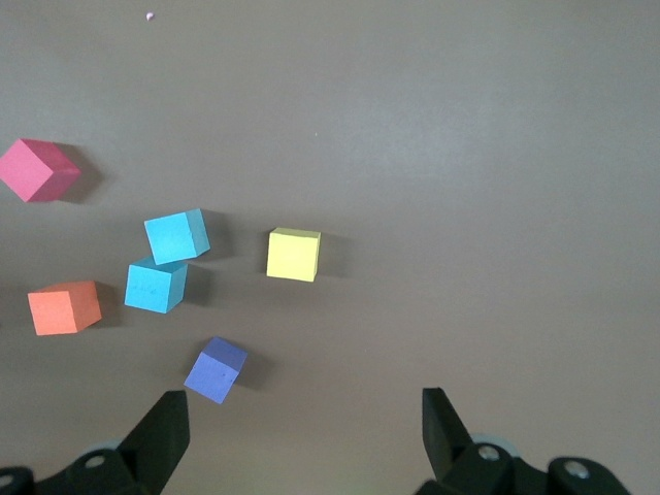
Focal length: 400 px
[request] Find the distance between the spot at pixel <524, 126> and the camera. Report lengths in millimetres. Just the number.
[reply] 542
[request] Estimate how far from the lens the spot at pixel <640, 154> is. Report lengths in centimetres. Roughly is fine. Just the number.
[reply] 54
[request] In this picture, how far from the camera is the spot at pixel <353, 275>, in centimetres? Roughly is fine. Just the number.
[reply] 59
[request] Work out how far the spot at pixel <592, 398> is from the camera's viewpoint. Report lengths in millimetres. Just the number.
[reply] 614
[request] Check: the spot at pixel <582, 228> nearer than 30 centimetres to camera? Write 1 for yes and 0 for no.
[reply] 0
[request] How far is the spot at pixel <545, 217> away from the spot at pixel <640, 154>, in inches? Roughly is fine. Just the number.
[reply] 6
